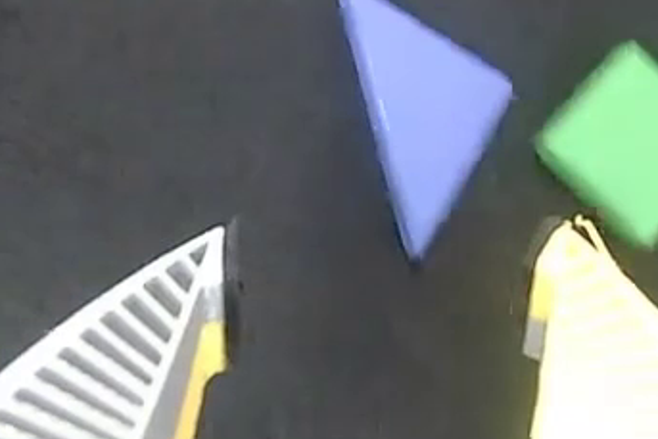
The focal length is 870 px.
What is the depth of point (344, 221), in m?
0.197
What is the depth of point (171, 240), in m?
0.189
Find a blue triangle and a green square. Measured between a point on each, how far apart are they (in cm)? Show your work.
Blue triangle: pixel (436, 100), depth ≈ 20.1 cm
Green square: pixel (632, 140), depth ≈ 20.4 cm
Offset across the image ≈ 4.7 cm
Depth offset = 20.4 - 20.1 = 0.3 cm
Distance = sqrt(offset across the image^2 + depth offset^2) = sqrt(4.7^2 + 0.3^2) = 4.7 cm
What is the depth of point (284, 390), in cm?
18.9
